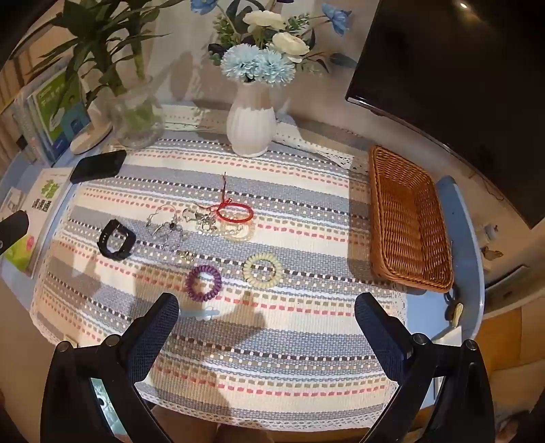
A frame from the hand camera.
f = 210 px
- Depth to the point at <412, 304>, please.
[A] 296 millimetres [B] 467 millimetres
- [A] 296 millimetres
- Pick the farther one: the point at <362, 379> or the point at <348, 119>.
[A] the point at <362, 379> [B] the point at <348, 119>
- [B] the point at <348, 119>
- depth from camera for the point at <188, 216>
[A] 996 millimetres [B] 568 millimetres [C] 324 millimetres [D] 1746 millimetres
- [C] 324 millimetres
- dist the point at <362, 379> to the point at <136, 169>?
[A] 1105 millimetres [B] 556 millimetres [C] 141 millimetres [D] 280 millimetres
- [B] 556 millimetres
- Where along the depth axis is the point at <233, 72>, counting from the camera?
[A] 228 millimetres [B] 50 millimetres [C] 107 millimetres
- [A] 228 millimetres
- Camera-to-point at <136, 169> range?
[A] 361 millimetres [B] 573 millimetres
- [A] 361 millimetres
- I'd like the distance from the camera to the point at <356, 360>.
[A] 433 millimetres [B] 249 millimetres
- [B] 249 millimetres
